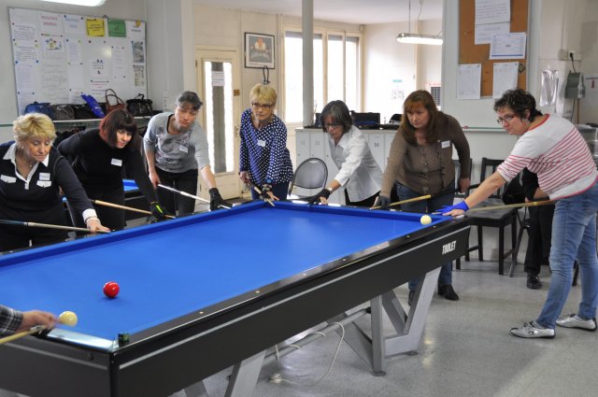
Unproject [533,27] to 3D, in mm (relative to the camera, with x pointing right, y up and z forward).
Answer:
(1827, 1329, 5074)

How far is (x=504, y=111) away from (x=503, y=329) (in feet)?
4.27

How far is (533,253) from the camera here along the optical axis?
184 inches

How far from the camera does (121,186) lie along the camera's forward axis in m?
4.08

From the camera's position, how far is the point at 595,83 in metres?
6.32

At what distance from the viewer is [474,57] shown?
535 cm

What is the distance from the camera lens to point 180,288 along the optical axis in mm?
2211

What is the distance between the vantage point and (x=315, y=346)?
11.8ft

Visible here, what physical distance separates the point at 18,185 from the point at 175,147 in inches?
51.8

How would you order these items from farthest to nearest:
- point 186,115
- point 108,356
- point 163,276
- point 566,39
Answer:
point 566,39
point 186,115
point 163,276
point 108,356

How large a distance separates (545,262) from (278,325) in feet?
11.7

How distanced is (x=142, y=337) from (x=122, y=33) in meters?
5.87

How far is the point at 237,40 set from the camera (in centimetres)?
902

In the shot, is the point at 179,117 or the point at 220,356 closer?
the point at 220,356

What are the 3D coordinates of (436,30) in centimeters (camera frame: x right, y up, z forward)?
(229, 280, 1085)

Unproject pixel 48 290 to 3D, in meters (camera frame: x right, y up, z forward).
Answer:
(-0.83, -0.31, 2.17)

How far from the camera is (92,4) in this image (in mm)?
4141

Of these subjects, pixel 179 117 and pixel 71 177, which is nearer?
pixel 71 177

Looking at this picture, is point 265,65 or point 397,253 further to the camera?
point 265,65

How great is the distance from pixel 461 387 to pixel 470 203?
3.05 ft

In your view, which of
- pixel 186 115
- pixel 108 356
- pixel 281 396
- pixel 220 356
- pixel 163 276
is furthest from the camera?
pixel 186 115

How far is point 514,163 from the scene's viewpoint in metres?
3.33

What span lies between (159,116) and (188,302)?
2610mm
